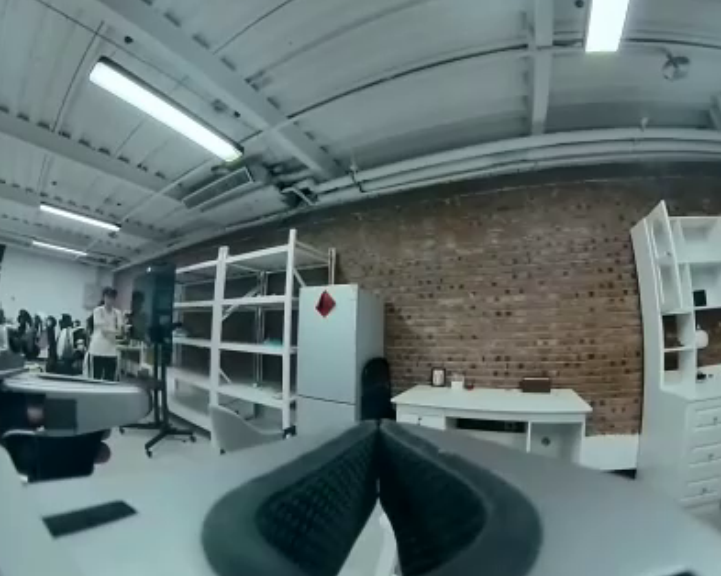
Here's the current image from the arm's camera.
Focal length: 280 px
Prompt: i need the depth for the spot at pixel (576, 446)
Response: ~116 cm

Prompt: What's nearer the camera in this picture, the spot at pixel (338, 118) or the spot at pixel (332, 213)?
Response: The spot at pixel (338, 118)

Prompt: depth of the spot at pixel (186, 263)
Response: ~398 cm

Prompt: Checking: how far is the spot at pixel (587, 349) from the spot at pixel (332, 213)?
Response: ~259 cm

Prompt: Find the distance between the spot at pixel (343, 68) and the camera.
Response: ~154 cm

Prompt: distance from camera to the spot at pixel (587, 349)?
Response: ~159 cm

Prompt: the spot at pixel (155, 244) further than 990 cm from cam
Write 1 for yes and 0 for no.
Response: 0

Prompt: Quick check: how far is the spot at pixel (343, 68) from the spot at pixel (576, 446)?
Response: ~272 cm

